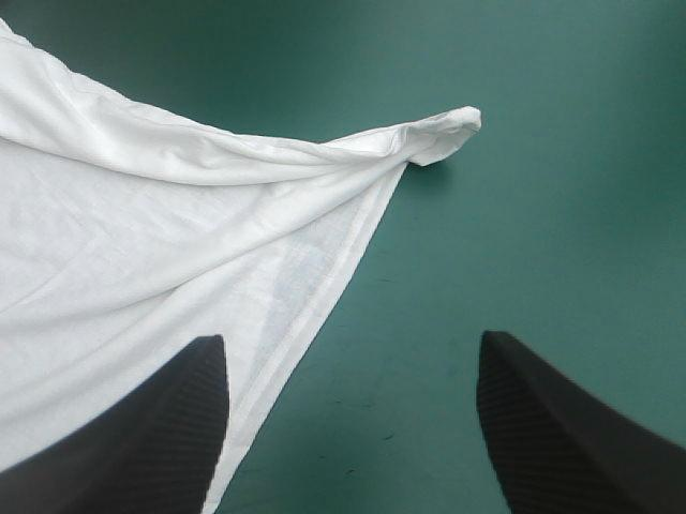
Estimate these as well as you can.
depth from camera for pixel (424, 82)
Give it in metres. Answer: approx. 0.451 m
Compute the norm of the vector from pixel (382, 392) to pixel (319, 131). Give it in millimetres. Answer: approx. 208 mm
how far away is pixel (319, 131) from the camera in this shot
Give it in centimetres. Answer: approx. 43.0 cm
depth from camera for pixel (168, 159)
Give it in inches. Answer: approx. 16.1 in
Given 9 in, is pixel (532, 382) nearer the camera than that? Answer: yes
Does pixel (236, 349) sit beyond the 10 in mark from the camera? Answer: yes
